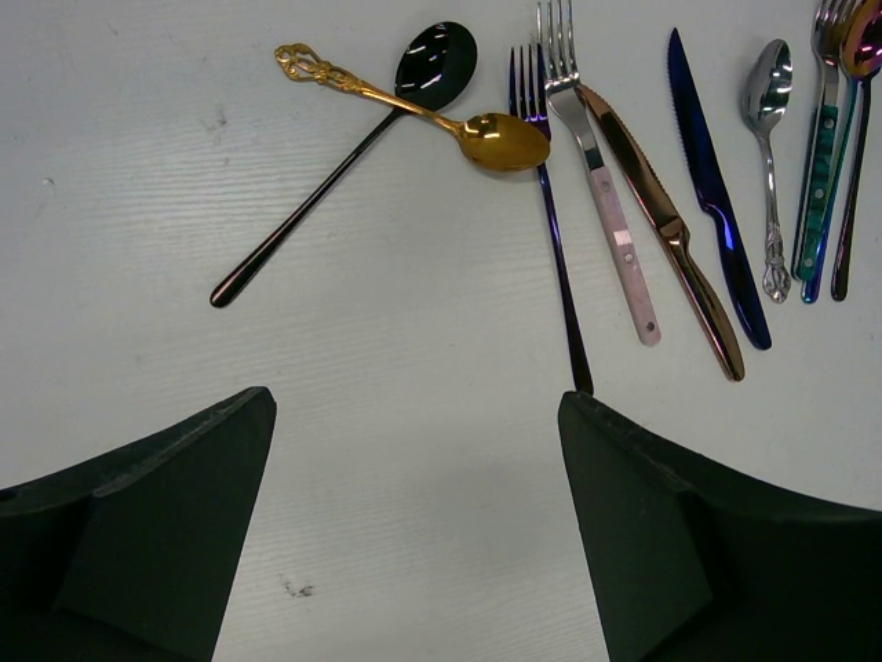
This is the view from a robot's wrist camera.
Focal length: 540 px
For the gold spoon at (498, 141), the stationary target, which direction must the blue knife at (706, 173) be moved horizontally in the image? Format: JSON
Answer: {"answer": "left"}
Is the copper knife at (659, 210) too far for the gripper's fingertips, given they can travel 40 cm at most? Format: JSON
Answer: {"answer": false}
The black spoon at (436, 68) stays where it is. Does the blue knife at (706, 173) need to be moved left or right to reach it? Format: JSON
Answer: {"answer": "left"}
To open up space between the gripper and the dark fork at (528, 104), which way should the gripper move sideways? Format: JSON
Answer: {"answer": "left"}
